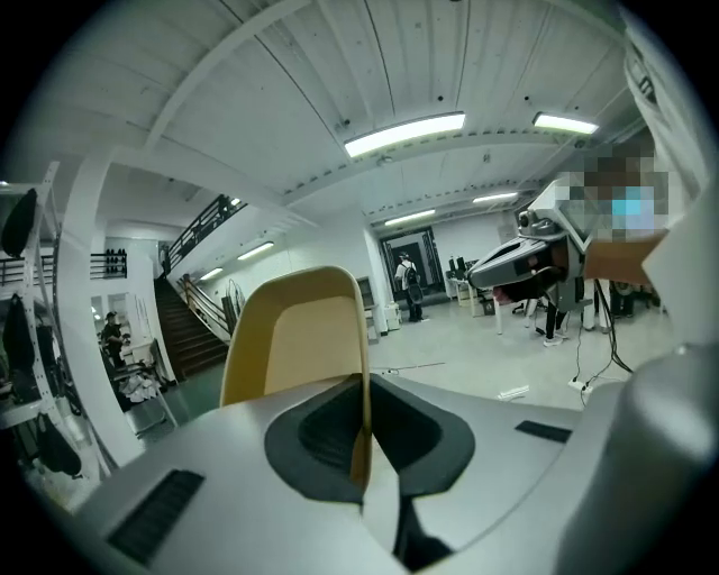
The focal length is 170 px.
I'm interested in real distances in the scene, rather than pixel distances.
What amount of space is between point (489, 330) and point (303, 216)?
394.7 cm

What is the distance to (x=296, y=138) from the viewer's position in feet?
4.785

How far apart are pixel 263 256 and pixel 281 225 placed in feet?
3.827

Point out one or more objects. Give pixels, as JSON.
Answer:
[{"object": "container", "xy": [296, 336]}]

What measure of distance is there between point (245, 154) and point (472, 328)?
4222mm

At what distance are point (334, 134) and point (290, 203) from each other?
4.371 ft

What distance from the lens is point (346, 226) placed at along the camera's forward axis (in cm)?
363.6

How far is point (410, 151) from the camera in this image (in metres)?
1.942

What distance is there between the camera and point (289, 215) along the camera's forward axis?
8.985ft

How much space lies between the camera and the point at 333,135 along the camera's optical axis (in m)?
1.529

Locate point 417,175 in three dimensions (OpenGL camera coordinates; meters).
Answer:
(1.011, 2.075, -2.693)

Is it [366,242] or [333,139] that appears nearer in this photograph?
[333,139]

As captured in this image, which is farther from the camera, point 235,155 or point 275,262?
point 275,262

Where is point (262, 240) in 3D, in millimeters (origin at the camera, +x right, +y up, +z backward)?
(-2602, 1255, -3979)

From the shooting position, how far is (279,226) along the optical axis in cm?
353.7

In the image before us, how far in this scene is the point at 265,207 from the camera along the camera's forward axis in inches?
89.71

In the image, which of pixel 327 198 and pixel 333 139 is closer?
pixel 333 139

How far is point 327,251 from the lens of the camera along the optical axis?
12.388 feet
